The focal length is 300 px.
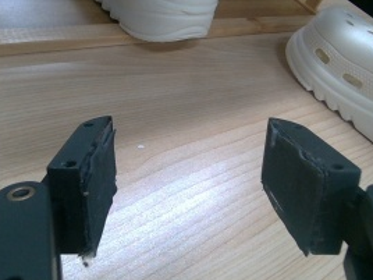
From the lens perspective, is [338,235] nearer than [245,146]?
Yes

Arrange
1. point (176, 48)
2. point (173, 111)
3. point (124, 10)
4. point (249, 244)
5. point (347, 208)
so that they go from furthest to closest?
point (176, 48) > point (124, 10) > point (173, 111) > point (249, 244) > point (347, 208)

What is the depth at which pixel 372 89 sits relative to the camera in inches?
10.38

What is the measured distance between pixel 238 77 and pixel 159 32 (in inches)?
3.50

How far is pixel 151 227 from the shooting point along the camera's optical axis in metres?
0.166

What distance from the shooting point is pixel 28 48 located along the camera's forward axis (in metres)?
0.222

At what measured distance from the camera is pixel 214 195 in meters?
0.194

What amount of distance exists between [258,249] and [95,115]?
0.136m

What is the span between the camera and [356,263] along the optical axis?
0.242 ft

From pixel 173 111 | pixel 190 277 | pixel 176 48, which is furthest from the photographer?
pixel 176 48

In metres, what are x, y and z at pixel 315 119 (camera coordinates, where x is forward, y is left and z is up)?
(0.288, -0.120, 0.019)

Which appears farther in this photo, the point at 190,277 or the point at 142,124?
the point at 142,124

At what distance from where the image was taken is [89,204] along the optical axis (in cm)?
7.9

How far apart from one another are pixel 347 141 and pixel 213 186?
0.155 meters

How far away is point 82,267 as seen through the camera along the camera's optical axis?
0.465 feet

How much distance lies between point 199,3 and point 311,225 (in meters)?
0.208

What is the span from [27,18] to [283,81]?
0.245 m

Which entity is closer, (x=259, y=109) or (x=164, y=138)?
(x=164, y=138)

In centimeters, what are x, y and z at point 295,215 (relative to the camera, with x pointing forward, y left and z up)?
(9.3, -3.3, -2.3)

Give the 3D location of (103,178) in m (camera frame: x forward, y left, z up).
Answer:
(0.092, 0.026, -0.012)

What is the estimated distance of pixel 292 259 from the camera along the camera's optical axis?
183 millimetres

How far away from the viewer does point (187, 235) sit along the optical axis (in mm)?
170

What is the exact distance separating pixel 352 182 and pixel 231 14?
334 mm
